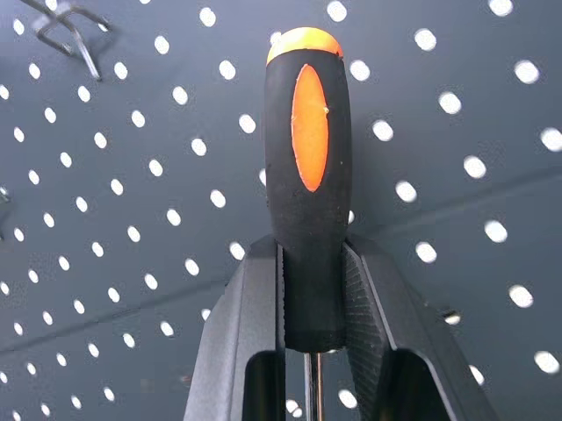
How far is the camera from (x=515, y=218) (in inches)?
4.72

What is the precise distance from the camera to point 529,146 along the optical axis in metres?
0.118

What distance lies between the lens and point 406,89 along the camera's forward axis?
127 millimetres

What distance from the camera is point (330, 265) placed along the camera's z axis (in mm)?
83

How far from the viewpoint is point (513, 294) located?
121 mm

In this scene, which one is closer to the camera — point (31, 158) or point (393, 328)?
point (393, 328)

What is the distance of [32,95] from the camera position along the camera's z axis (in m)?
0.172

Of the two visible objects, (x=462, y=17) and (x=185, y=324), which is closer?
(x=462, y=17)

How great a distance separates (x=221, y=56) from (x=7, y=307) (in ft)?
0.578

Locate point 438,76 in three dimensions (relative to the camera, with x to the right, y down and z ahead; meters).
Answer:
(0.057, -0.049, 0.124)

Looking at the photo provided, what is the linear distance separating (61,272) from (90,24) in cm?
12.2

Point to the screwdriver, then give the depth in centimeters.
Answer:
[306,166], 8.1 centimeters

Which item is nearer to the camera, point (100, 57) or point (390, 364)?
point (390, 364)

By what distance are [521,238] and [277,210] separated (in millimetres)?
92

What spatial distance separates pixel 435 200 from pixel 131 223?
130 millimetres

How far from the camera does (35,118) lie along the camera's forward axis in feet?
0.566

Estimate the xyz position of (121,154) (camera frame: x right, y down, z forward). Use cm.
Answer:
(-7.4, -2.6, 15.9)

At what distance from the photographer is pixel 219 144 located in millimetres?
145
